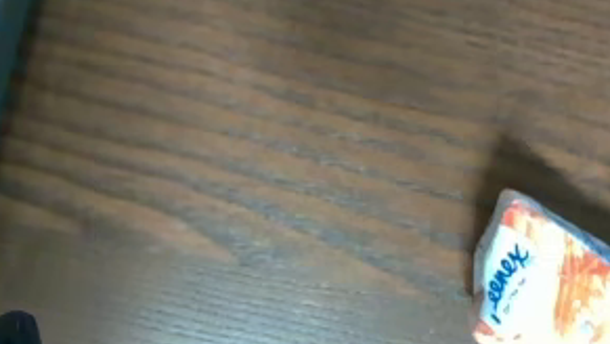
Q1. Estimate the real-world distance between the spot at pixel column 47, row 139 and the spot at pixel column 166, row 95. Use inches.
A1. Around 1.9 inches, point to point.

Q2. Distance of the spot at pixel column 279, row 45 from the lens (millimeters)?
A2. The camera is 263 millimeters from the spot at pixel column 279, row 45.

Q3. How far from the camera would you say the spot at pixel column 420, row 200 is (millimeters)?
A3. 258 millimeters from the camera.

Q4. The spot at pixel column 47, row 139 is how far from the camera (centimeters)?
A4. 26.9 centimeters.

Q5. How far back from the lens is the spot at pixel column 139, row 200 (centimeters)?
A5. 26.6 centimeters, roughly.

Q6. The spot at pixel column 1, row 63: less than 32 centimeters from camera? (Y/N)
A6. Y

